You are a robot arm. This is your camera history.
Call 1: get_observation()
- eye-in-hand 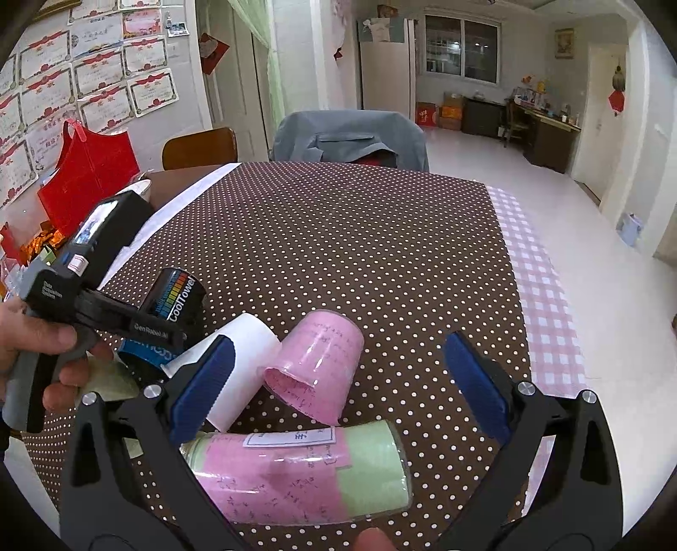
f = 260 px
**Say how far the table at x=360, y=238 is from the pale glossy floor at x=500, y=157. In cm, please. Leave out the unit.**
338.2

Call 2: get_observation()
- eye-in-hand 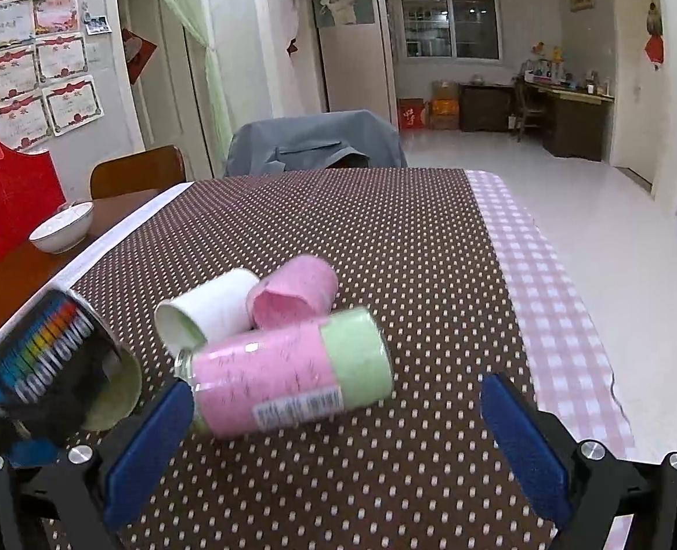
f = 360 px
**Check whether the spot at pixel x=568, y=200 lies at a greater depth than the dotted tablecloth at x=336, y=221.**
Yes

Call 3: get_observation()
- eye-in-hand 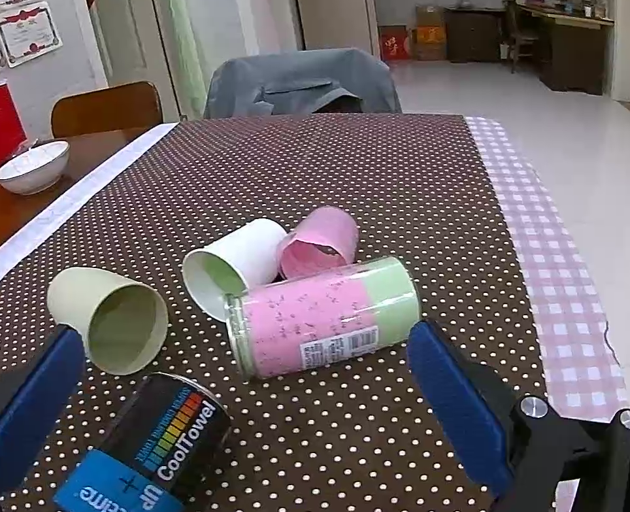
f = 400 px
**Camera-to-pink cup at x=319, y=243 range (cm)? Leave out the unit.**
33.5

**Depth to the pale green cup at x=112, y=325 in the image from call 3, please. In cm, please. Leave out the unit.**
31.6

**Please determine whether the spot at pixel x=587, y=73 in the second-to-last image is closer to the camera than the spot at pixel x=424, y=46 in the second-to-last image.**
Yes

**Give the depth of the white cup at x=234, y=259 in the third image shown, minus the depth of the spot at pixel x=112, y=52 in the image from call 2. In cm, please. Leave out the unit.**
-82.3

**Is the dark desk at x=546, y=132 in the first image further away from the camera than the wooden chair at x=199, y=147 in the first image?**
Yes

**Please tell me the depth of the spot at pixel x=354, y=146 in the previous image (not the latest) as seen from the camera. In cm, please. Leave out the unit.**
90.5

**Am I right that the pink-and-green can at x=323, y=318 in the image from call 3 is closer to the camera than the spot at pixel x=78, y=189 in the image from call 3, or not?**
Yes

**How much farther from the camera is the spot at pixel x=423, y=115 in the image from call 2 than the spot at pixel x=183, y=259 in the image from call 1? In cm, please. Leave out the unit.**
394.0

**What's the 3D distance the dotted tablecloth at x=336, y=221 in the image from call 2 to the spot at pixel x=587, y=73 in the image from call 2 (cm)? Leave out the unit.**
439.7

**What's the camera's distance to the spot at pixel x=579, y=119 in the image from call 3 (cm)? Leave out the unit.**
248.4

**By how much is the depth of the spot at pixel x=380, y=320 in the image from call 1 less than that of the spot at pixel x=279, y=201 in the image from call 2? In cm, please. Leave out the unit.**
34.2

